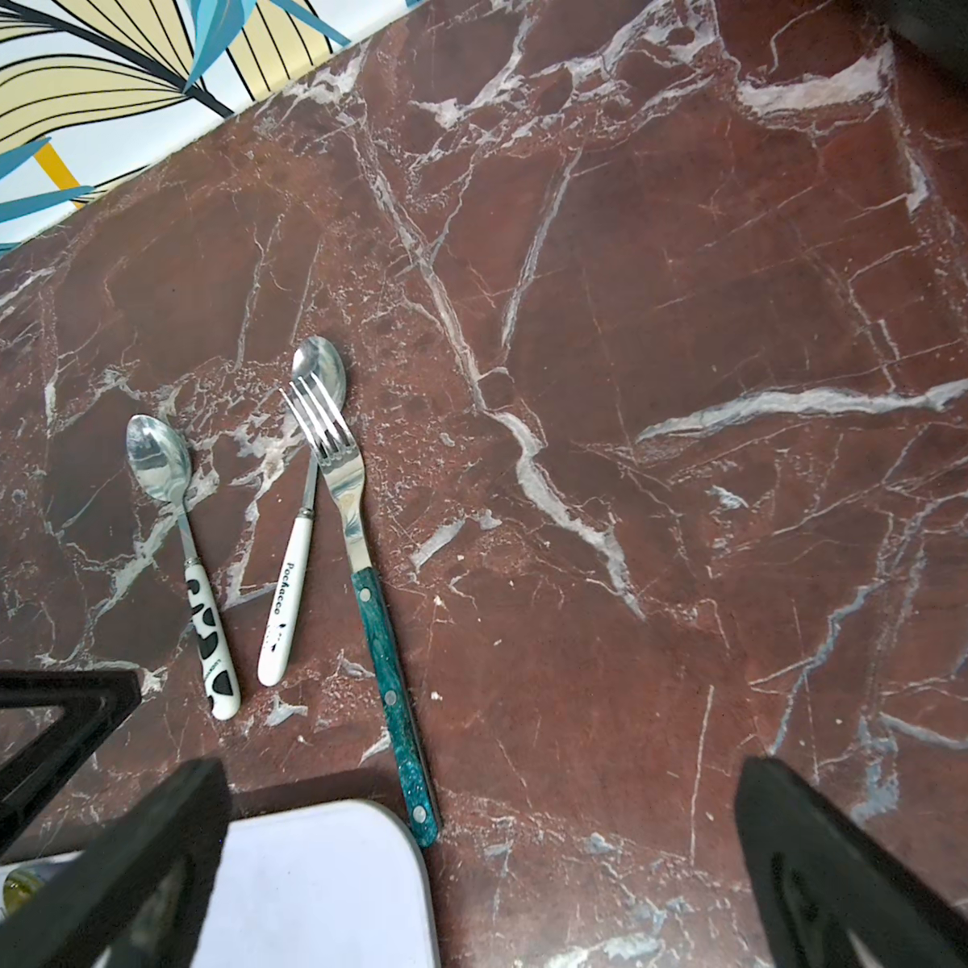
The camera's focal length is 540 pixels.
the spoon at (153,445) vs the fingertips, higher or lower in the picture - higher
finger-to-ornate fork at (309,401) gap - 24.1 cm
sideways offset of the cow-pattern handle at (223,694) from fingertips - 13.1 cm to the left
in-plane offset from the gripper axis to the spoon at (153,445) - 19.6 cm to the left, 4.3 cm down
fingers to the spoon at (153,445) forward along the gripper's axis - 23.5 cm
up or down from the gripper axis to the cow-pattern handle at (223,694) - down
